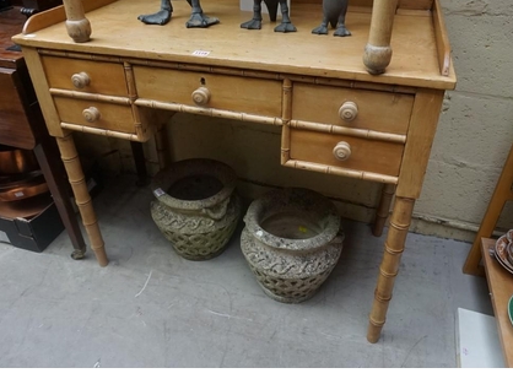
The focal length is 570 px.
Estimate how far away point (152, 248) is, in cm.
201.2
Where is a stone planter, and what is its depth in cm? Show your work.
Position in the image: (292, 242)
Endpoints: (287, 302), (296, 188)
Apparent span = √((296 - 287)² + (302 - 188)²) = 114 px
Physical span ≈ 34.2 cm
Depth = focal length · physical span / apparent span = 570 · 34.2 / 114 = 171.0 cm
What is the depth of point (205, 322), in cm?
174.0
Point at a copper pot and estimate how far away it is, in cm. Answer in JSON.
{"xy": [20, 188], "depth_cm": 199.0}
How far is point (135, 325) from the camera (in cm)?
173.6
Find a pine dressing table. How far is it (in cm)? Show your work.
Position in the image: (253, 86)
Endpoints: (14, 38), (437, 112)
Apparent span = √((437 - 14)² + (112 - 38)²) = 429 px
Physical span ≈ 105.1 cm
Depth = focal length · physical span / apparent span = 570 · 105.1 / 429 = 139.6 cm
